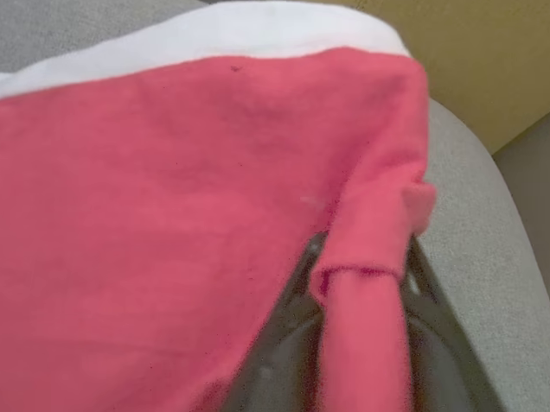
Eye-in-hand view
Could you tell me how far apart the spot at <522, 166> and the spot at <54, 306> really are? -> 0.527 meters.
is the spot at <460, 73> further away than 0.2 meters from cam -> Yes.
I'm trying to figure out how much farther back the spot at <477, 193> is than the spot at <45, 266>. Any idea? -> 0.130 meters.
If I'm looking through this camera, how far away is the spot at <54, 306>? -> 0.139 meters.
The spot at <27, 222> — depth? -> 0.151 meters.
